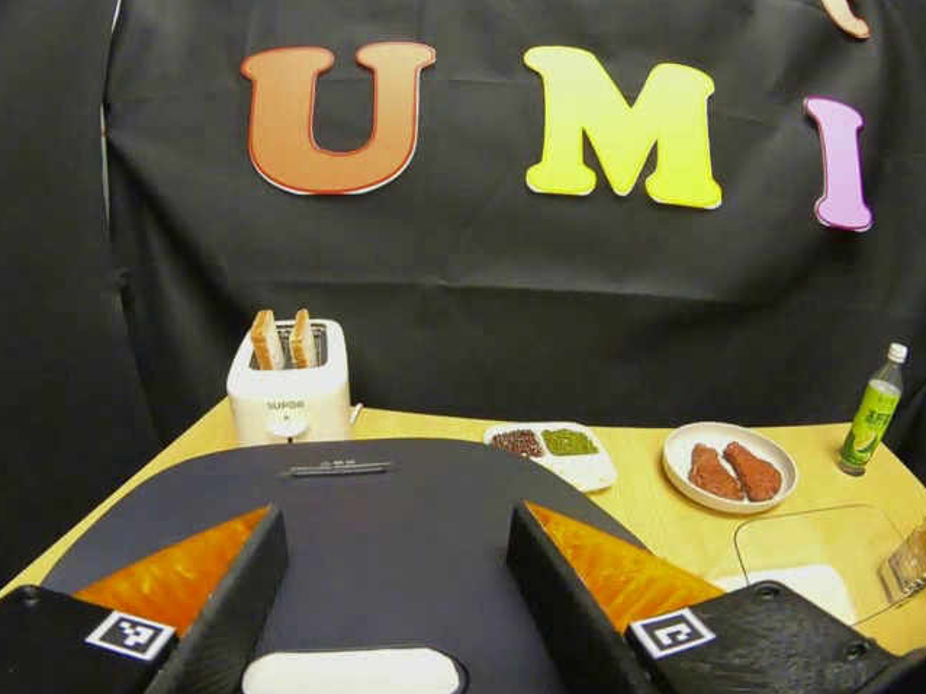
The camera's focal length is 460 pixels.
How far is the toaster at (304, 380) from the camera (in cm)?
46.0
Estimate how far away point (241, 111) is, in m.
0.627
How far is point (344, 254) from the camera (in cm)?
68.4
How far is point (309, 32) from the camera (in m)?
0.584
